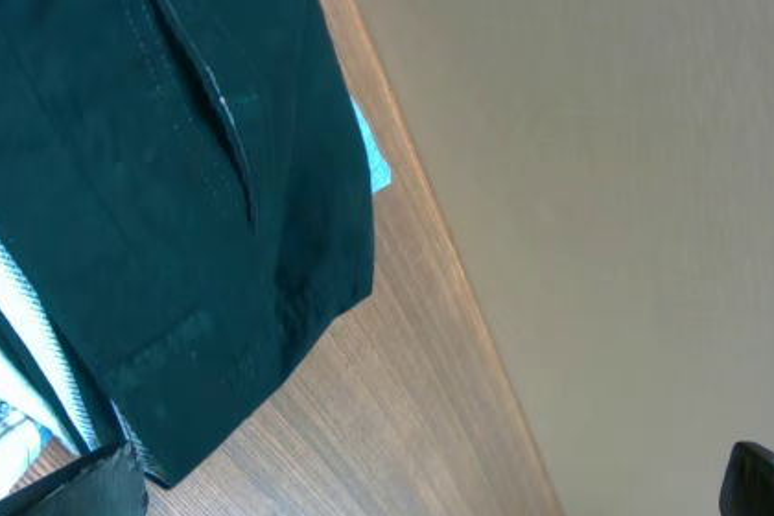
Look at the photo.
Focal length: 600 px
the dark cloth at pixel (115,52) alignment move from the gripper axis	5.0 inches to the left and 1.7 inches up.
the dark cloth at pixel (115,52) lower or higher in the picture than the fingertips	Higher.
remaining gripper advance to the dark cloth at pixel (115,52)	6.9 inches.
